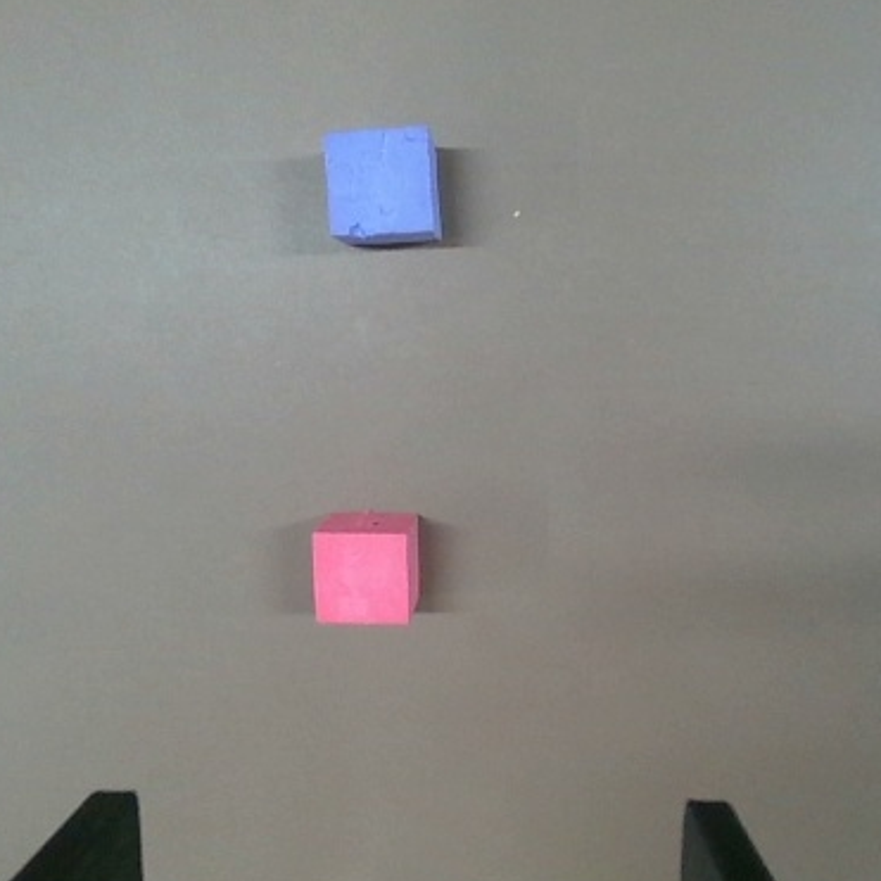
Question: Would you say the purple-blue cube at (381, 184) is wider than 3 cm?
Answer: yes

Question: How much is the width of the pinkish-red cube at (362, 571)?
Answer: approximately 6.7 cm

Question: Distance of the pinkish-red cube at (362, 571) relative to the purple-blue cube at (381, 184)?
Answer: approximately 23.3 cm

